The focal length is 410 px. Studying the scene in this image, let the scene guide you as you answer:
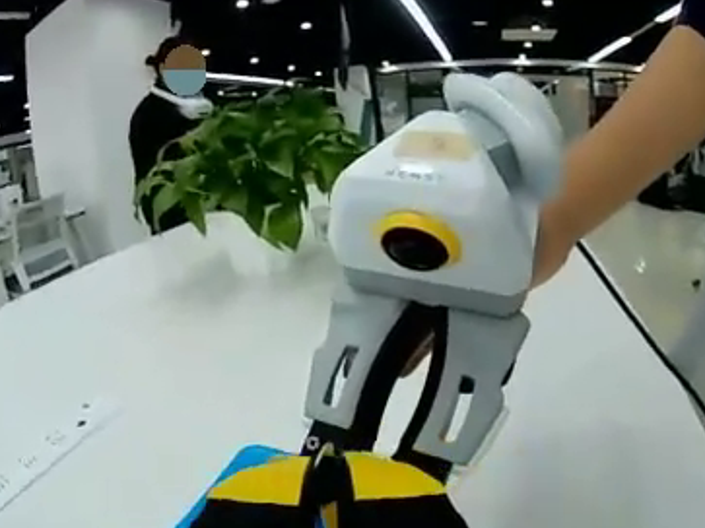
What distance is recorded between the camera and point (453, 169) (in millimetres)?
116

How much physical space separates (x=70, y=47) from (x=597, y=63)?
6.299 meters

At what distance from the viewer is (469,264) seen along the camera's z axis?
0.131 metres

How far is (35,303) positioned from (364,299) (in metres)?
0.846

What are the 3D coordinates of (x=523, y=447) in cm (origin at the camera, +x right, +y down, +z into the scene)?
(13.8, 14.4, 28.2)

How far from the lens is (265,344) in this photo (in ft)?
1.596

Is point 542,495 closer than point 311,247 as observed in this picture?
Yes

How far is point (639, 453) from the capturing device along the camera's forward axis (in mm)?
241

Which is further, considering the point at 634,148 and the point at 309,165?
the point at 309,165

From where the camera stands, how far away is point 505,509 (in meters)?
0.227

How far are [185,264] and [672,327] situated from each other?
2296mm

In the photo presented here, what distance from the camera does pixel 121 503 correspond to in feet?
0.788

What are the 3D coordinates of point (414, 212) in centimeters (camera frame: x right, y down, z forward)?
(1.9, -1.5, 12.0)

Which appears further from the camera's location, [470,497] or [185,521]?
[470,497]

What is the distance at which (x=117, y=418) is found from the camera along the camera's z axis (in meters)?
0.345

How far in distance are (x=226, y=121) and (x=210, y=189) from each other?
0.493ft

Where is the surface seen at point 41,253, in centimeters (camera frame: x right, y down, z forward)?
(-201.3, -7.9, 211.2)

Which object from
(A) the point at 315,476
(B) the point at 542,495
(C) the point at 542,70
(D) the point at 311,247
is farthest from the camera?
(C) the point at 542,70

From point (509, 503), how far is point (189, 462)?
0.825ft

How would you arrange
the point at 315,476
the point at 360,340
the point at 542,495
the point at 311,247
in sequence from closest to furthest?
the point at 315,476, the point at 360,340, the point at 542,495, the point at 311,247

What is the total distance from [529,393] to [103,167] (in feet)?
10.101

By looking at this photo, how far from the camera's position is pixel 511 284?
135mm

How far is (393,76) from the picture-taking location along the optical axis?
527.7 cm
